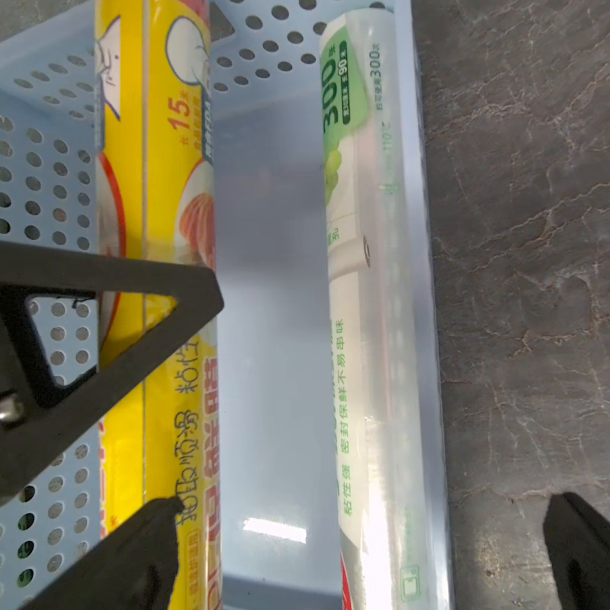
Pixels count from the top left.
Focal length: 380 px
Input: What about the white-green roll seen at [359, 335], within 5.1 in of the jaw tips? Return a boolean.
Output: true
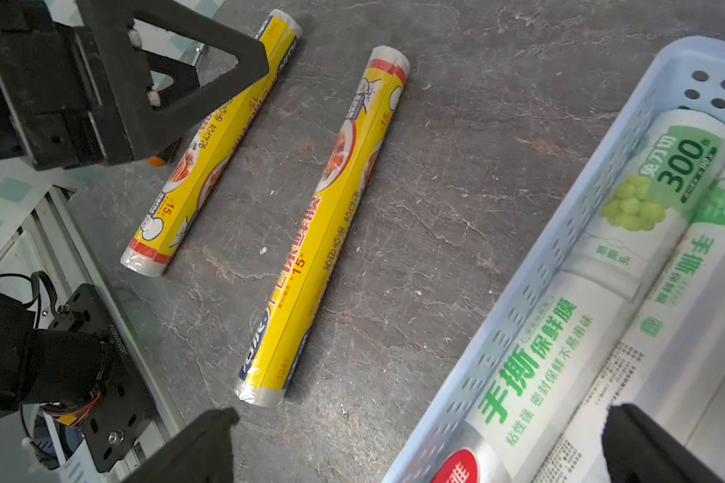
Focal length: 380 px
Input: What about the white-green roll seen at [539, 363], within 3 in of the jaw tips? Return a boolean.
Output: false
